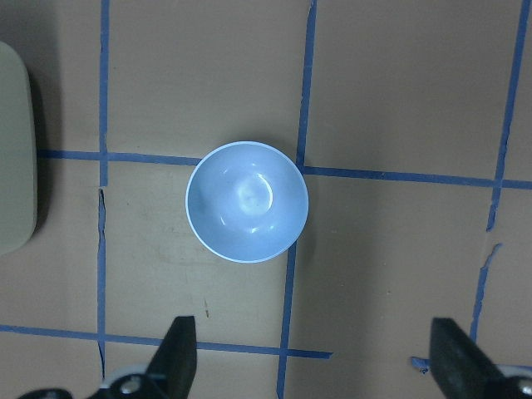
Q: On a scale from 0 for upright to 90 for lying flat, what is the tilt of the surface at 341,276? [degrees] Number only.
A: 90
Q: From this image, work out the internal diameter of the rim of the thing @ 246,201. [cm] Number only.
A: 12.7
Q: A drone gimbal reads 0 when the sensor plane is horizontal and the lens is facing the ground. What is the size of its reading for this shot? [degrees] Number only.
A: 9
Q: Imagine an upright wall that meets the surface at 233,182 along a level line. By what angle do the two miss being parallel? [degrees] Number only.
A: 72
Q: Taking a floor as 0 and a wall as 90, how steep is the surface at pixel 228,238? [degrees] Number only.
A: 62
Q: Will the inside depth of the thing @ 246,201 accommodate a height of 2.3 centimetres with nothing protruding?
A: Yes.
